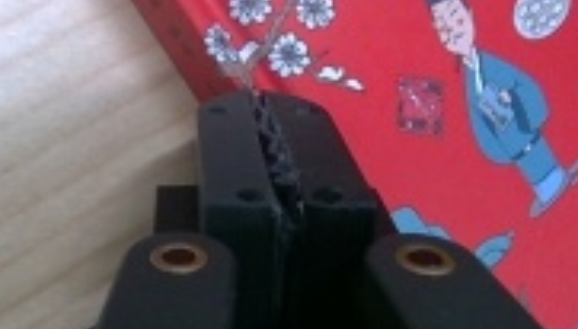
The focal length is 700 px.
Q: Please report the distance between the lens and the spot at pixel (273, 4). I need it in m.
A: 0.103 m
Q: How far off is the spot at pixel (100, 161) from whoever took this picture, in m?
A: 0.102 m
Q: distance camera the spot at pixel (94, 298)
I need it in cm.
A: 9.8 cm
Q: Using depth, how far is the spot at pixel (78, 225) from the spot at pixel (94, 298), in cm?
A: 1.1 cm
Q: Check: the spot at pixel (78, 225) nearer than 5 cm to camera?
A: No
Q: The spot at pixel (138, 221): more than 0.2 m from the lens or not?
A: No
